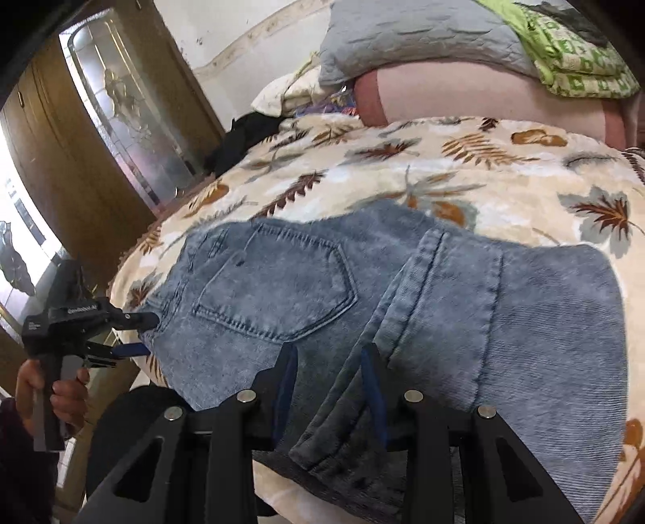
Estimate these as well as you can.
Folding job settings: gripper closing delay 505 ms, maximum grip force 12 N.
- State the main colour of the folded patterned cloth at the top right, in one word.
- Green
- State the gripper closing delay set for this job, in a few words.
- 505 ms
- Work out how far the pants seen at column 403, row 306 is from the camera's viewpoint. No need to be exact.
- 16 cm
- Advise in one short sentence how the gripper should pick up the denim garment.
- Pinch a folded edge firmly and lift slowly so the fabric doesn't bunch up.
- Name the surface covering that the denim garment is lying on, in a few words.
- A leaf-patterned bedspread
